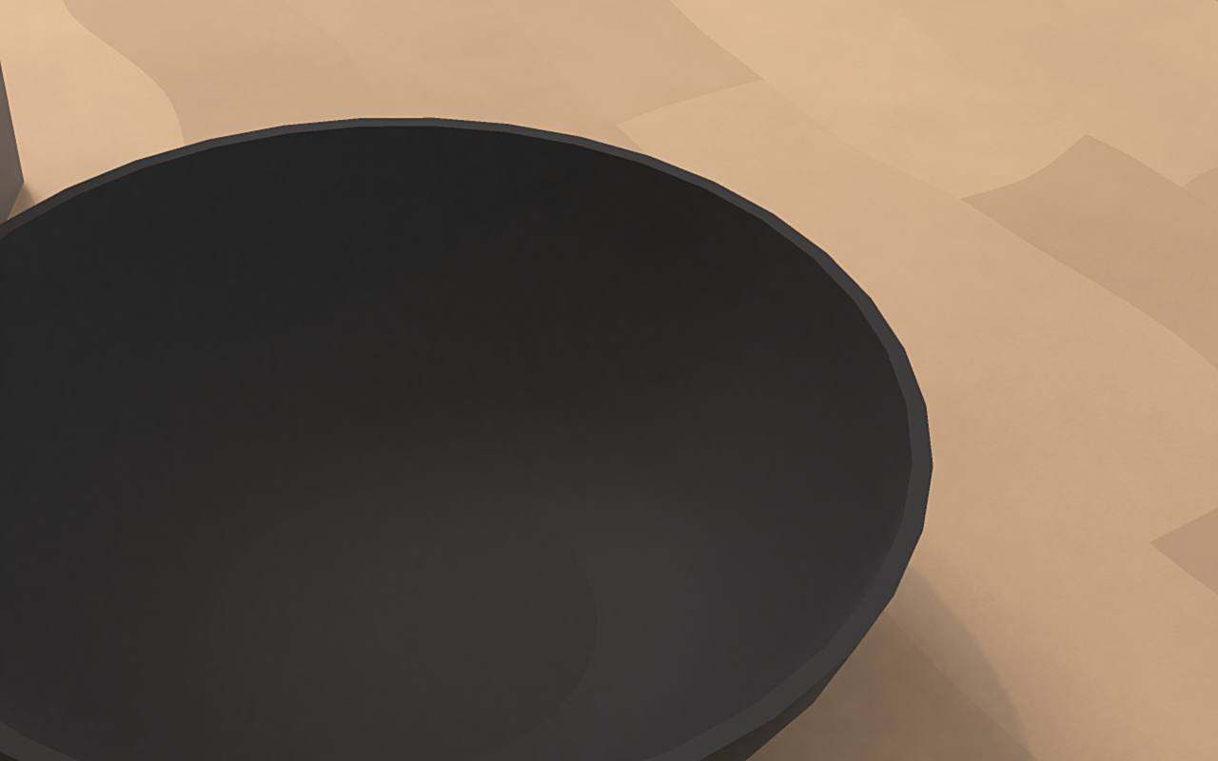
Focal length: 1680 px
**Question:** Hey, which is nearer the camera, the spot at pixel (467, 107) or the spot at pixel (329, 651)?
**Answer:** the spot at pixel (329, 651)

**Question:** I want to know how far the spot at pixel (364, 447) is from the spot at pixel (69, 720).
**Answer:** ~0.083 m

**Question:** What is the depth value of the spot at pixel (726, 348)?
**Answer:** ~0.298 m

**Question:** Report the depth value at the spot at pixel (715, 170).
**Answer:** ~0.403 m

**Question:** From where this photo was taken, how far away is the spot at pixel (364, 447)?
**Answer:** ~0.311 m

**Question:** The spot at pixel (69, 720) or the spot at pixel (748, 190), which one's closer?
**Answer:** the spot at pixel (69, 720)

